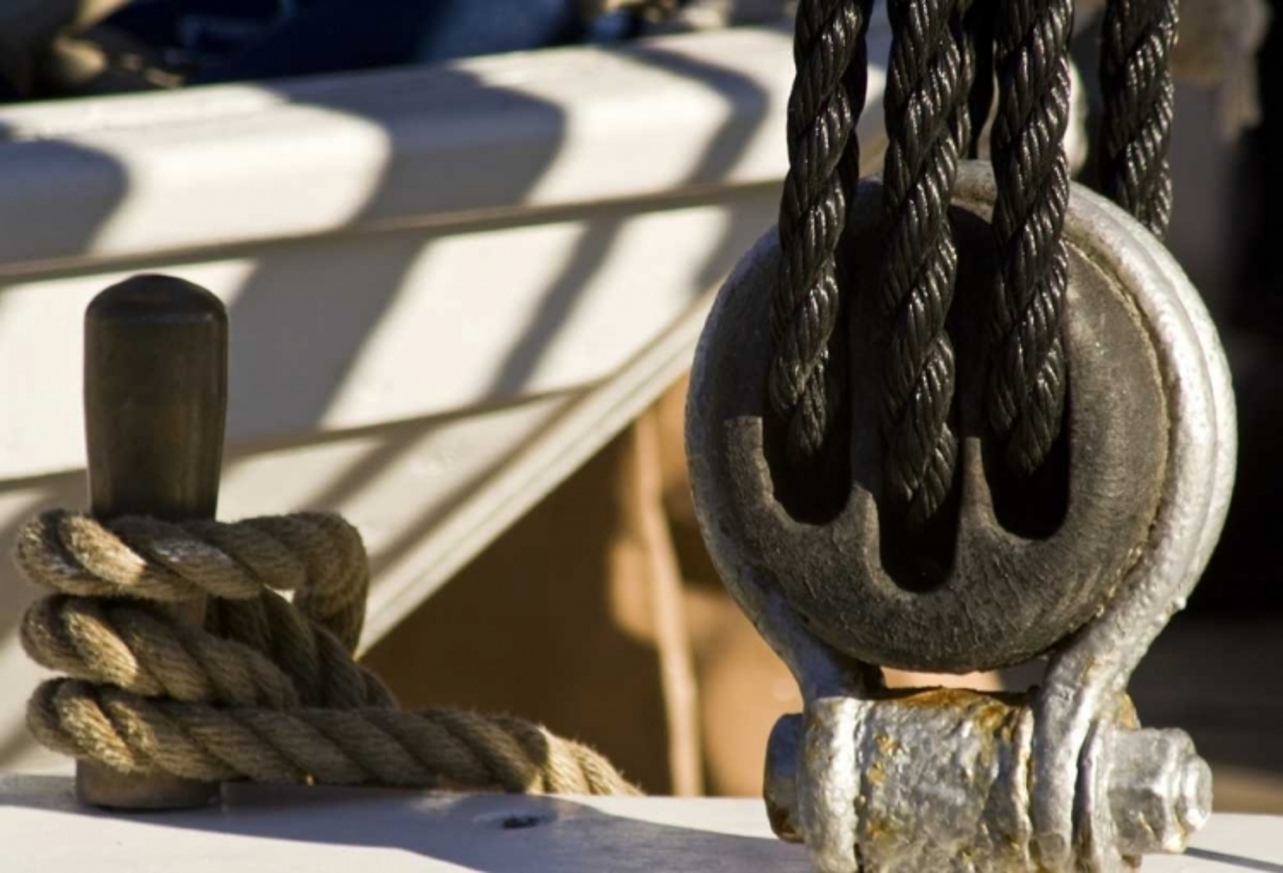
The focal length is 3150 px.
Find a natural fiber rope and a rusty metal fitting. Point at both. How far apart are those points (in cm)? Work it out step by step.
Natural fiber rope: at (247, 666), depth ≈ 95.1 cm
Rusty metal fitting: at (989, 581), depth ≈ 78.0 cm
Offset across the image ≈ 20.8 cm
Depth offset = 95.1 − 78.0 = 17.1 cm
Distance = √(offset across the image² + depth offset²) = √(20.8² + 17.1²) = 26.9 cm
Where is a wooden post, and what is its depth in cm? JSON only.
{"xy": [153, 451], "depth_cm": 92.1}
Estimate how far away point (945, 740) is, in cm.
78.3
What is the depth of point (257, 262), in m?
1.19
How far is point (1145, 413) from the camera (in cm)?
77.6
